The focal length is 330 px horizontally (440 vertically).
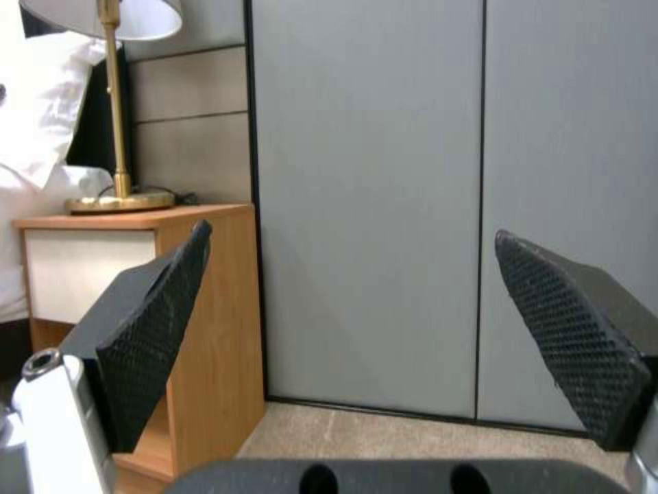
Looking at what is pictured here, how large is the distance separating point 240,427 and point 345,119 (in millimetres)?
611

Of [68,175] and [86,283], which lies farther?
[68,175]

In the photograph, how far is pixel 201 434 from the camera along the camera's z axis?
0.668 m

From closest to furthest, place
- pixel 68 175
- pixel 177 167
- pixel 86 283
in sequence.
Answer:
pixel 86 283
pixel 68 175
pixel 177 167

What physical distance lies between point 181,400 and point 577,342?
0.660m

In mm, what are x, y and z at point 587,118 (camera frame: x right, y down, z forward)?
(543, -202, 692)

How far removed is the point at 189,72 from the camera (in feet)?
2.900

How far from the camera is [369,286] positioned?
2.788ft

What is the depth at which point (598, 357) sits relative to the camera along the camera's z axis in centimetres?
7.6

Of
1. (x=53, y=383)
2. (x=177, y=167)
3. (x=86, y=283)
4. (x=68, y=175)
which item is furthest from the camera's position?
(x=177, y=167)

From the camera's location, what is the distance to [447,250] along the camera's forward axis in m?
0.793

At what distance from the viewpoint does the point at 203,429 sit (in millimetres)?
671

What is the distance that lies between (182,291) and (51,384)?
3.9 cm

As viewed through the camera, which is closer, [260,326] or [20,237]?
[20,237]

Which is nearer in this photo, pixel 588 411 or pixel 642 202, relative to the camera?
pixel 588 411

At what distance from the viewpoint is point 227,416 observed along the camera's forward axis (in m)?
0.748

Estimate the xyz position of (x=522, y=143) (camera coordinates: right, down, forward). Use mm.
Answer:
(426, -170, 727)

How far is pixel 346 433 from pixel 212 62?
2.597 ft

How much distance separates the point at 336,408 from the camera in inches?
36.03

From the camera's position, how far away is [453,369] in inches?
32.51

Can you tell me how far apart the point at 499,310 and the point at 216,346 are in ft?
2.124

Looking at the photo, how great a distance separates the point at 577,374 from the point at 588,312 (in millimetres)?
13

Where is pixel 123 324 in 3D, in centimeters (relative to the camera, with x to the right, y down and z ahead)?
(-4.9, 1.4, 7.9)
